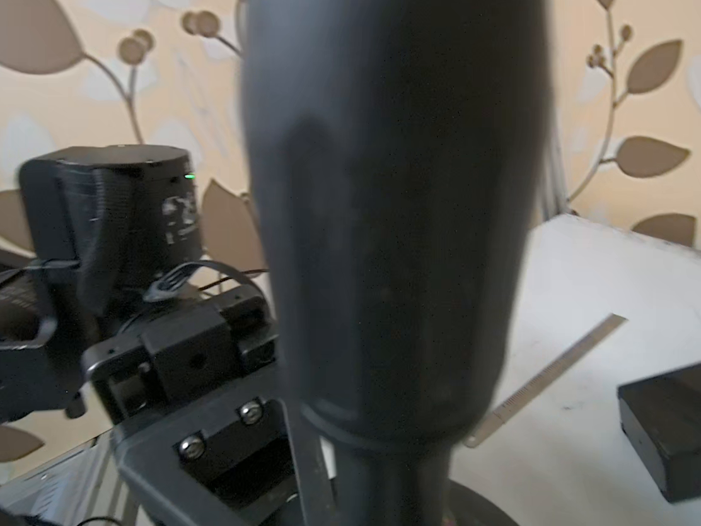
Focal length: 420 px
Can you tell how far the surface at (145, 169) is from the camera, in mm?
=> 212
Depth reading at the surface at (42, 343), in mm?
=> 222
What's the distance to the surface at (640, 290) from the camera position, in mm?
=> 455
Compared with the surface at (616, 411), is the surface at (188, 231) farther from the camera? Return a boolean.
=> false
